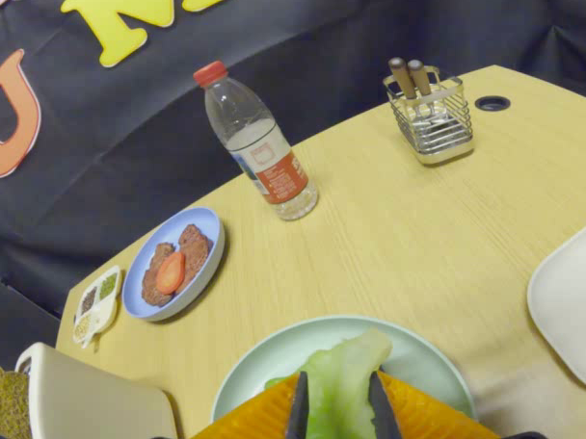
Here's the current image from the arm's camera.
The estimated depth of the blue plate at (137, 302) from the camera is 414 millimetres.
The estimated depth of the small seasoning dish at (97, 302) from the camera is 483 millimetres.
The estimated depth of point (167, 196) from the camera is 703 millimetres.
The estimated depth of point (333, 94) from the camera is 622 millimetres.
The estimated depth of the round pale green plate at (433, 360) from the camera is 175 millimetres.
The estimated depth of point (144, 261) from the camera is 485 millimetres.
